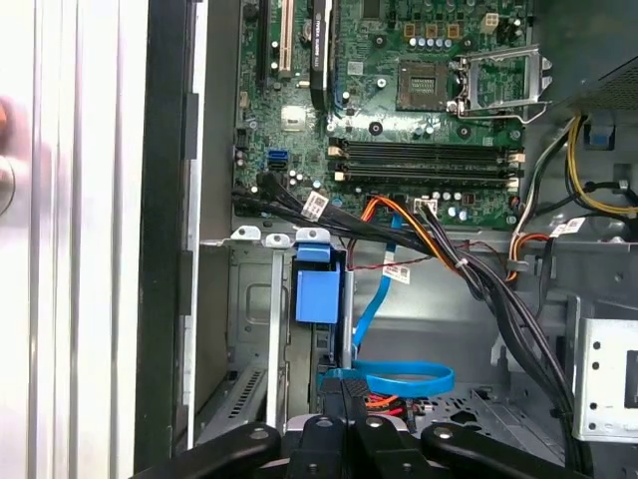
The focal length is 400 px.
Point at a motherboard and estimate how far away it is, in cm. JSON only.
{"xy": [366, 97], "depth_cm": 33.7}
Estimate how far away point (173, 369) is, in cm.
18.8
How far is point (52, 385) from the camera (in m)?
0.370
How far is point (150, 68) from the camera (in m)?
0.185
